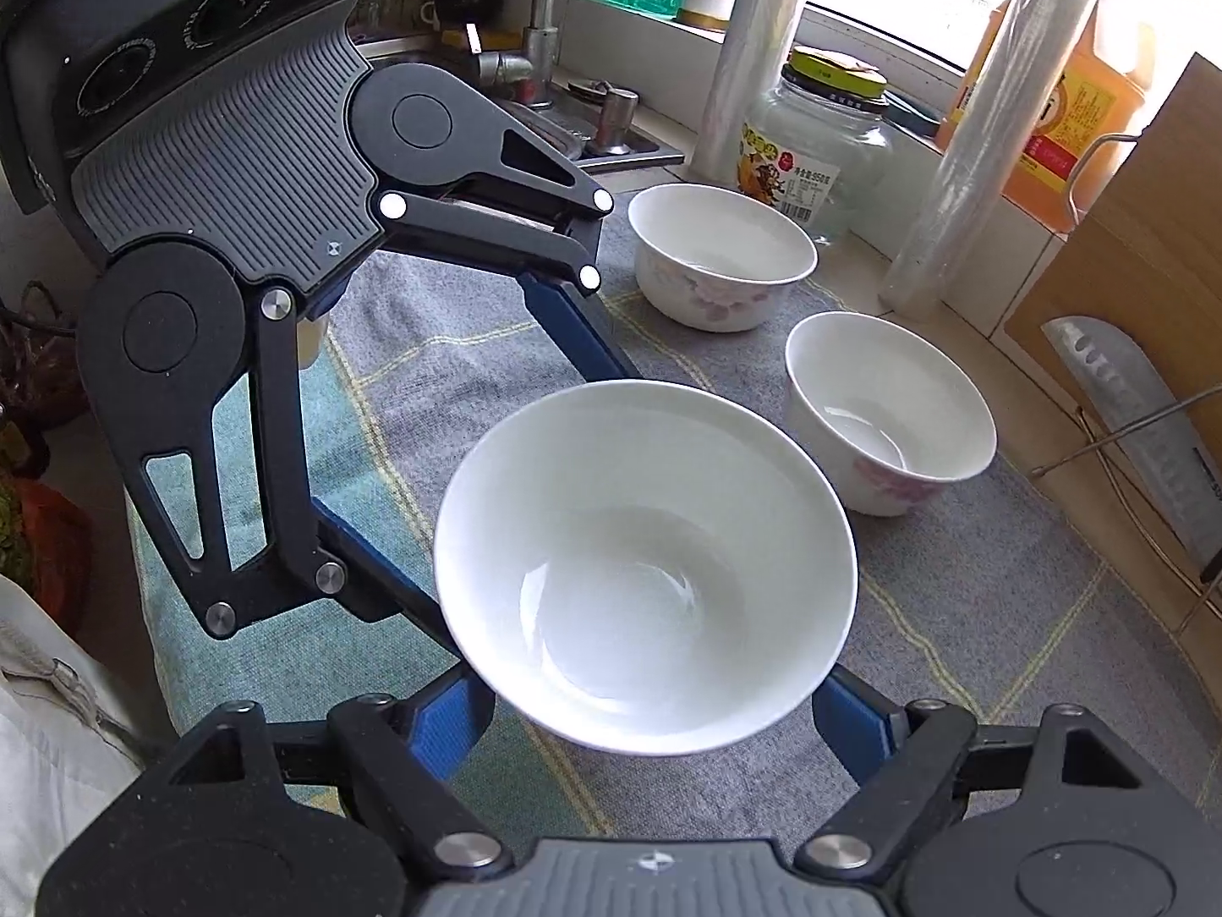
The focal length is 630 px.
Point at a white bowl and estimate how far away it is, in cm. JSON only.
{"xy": [645, 562], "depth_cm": 18.1}
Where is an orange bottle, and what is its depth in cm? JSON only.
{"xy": [1097, 96], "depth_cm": 27.4}
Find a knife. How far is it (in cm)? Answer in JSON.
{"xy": [1101, 355], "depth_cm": 28.9}
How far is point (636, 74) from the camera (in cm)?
58.6
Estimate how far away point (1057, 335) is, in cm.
30.8
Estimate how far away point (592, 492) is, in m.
0.176
